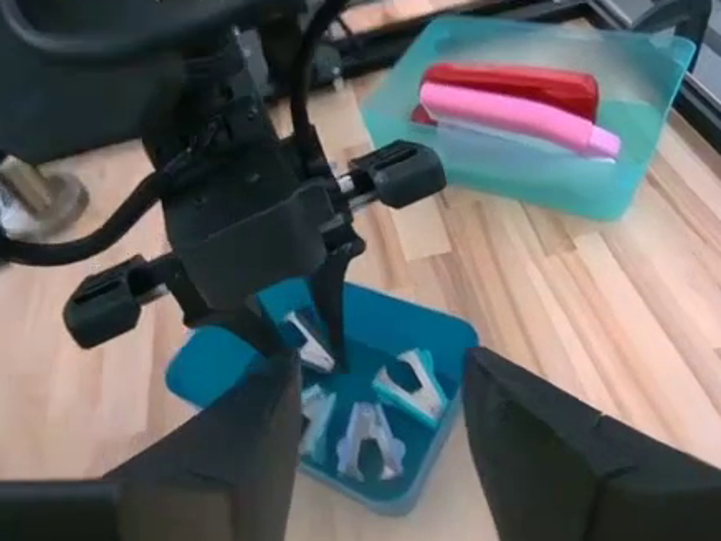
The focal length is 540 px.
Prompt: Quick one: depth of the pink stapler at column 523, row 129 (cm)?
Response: I'd say 46.0 centimetres.

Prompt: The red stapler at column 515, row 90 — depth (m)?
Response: Its depth is about 0.504 metres.

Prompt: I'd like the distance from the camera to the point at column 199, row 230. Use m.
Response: It's about 0.183 metres away.

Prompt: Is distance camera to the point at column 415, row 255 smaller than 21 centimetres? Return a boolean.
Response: false

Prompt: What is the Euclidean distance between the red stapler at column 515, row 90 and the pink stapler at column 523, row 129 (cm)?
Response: 6.6 centimetres or so.

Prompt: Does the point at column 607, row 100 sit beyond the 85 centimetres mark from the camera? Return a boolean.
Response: false

